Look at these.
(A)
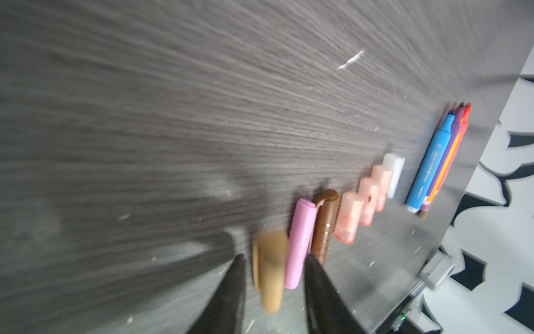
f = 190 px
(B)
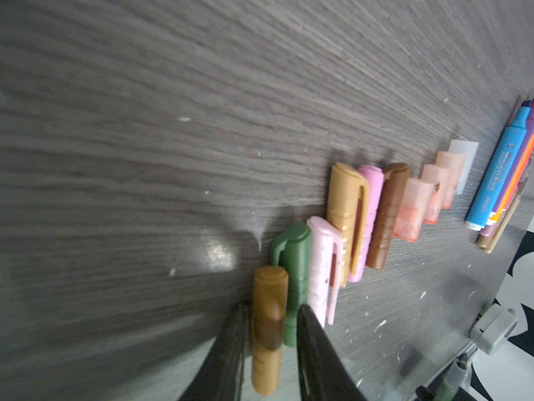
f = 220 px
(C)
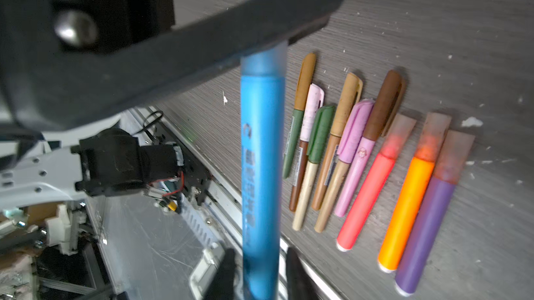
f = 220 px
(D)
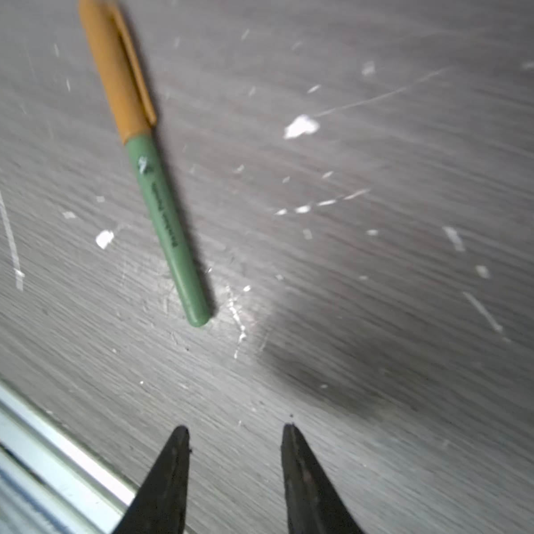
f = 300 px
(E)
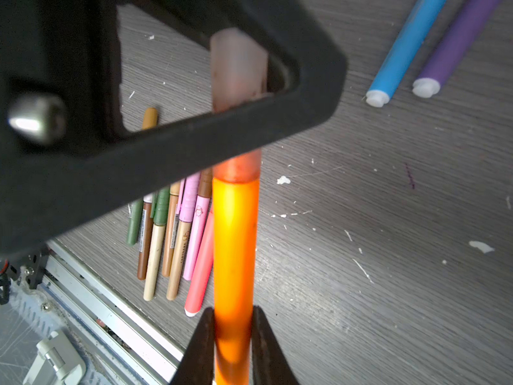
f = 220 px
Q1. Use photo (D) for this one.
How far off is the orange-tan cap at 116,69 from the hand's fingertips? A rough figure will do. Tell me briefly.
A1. That's about 14 centimeters.

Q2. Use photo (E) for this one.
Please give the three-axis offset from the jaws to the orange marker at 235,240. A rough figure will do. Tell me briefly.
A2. It needs 0 centimeters to the right, 4 centimeters up and 0 centimeters back.

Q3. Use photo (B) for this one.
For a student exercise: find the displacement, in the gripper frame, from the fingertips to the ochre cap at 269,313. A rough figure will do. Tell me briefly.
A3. Should be 0 centimeters to the right, 1 centimeter up and 0 centimeters back.

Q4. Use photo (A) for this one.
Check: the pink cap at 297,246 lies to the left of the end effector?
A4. no

